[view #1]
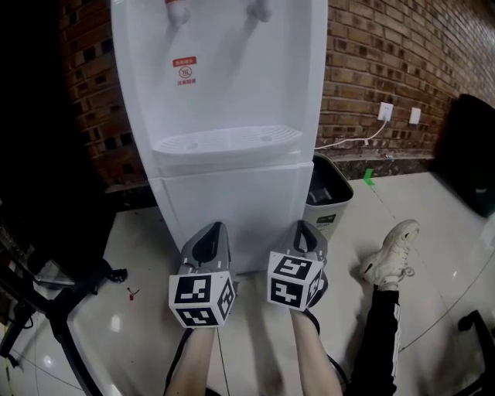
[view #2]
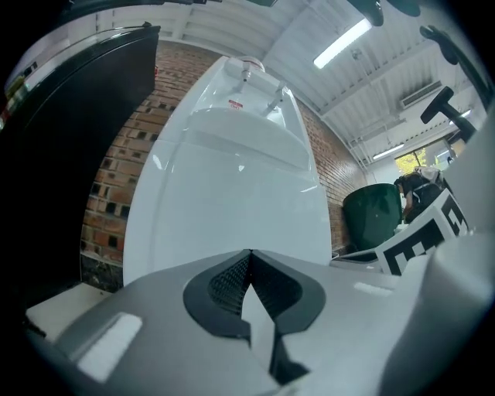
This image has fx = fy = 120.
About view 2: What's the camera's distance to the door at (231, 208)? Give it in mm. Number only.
146
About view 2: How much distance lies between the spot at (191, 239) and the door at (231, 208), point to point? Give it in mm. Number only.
60
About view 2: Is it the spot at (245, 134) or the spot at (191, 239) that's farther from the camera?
spot at (245, 134)
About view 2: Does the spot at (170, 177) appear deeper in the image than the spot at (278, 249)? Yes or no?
No
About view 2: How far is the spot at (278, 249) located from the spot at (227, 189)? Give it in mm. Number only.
119
